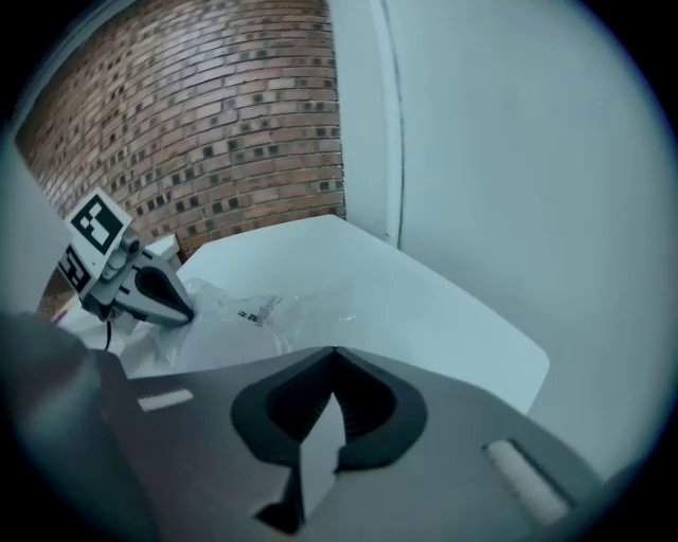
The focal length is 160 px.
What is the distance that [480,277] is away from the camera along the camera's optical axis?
23.9 cm

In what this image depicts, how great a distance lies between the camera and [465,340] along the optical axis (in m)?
0.151

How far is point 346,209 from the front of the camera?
0.772 meters

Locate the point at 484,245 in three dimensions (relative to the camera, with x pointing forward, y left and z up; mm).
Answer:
(219, -253, 43)

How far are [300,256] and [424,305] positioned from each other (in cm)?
28.0

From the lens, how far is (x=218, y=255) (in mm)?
445

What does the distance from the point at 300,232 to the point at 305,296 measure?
347 millimetres

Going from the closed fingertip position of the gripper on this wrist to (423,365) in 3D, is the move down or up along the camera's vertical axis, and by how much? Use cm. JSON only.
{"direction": "down", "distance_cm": 4.5}

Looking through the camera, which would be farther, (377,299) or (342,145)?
(342,145)

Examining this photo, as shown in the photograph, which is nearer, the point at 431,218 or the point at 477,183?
the point at 477,183

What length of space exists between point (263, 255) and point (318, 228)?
0.233 m

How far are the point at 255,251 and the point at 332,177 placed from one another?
0.510m

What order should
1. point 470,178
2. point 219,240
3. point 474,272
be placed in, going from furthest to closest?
point 219,240, point 474,272, point 470,178

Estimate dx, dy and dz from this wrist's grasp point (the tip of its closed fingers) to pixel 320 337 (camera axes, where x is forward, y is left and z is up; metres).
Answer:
(0.076, 0.014, -0.028)

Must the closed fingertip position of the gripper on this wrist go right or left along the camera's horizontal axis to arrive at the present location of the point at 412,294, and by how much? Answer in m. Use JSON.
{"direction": "right", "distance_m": 0.120}

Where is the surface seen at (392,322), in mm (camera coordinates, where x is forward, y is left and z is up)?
(192, -68, -66)

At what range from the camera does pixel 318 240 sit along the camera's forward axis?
0.454 metres

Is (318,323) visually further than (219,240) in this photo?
No

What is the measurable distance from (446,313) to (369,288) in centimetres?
12.0

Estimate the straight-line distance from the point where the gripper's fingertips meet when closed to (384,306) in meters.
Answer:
0.131

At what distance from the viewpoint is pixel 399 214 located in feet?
1.353

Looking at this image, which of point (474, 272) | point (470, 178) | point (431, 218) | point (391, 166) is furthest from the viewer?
point (391, 166)

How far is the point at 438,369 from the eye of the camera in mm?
131

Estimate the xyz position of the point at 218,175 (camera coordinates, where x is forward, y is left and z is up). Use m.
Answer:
(0.527, 0.505, 0.401)

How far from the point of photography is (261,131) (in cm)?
50.2

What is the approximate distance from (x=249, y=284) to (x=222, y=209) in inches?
21.53

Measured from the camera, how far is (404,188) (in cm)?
37.7
